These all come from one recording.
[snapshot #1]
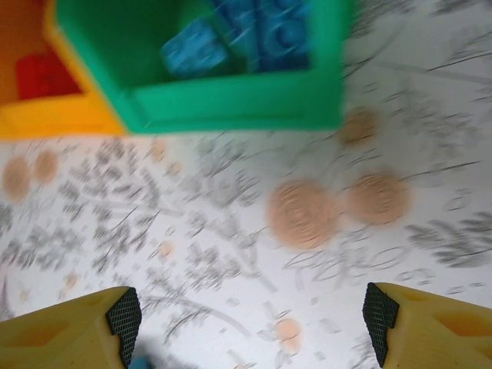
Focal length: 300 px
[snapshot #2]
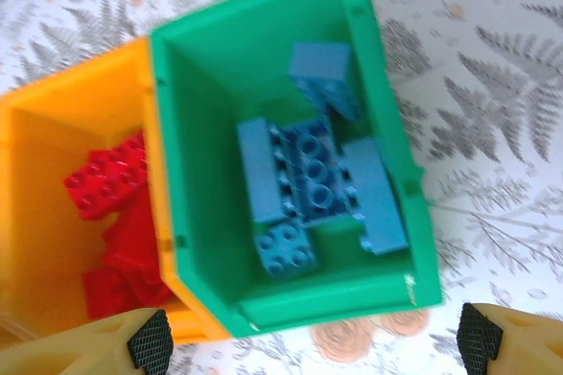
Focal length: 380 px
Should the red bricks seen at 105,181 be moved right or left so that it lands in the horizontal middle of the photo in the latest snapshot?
right
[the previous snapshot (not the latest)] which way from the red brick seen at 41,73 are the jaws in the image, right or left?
right
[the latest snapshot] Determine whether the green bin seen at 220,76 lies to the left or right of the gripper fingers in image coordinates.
left
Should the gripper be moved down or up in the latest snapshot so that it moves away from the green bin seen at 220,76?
down
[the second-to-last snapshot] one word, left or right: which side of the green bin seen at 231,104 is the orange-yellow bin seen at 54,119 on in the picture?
left
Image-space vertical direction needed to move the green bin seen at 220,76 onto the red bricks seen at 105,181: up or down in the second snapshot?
down
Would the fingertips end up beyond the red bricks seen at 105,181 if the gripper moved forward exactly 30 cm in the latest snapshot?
Yes
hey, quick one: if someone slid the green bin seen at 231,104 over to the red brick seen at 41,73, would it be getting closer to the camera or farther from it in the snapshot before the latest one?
farther
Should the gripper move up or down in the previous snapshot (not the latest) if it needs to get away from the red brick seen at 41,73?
down
